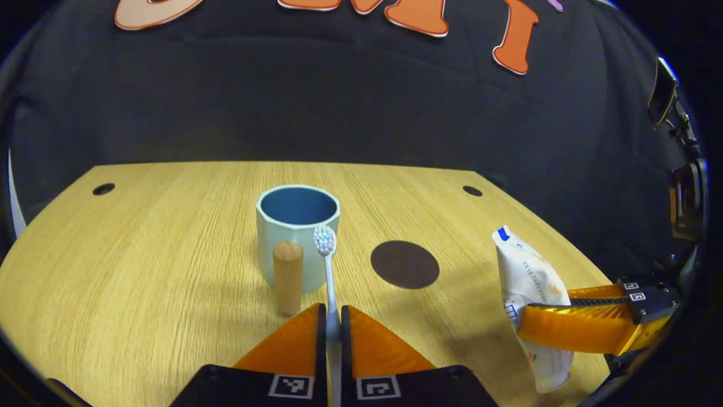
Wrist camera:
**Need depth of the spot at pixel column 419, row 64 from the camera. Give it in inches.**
18.2

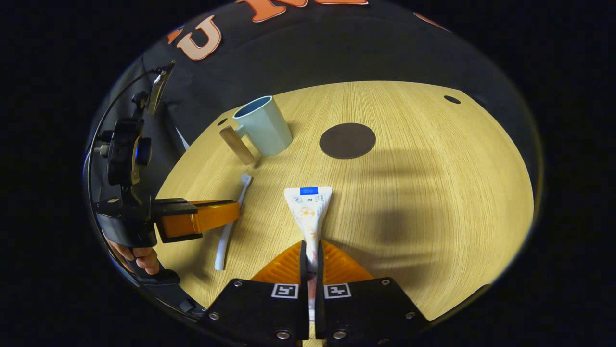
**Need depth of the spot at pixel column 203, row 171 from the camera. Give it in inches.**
14.3

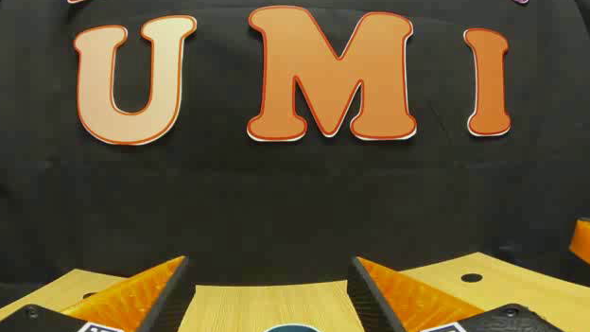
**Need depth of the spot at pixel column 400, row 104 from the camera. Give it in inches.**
26.0

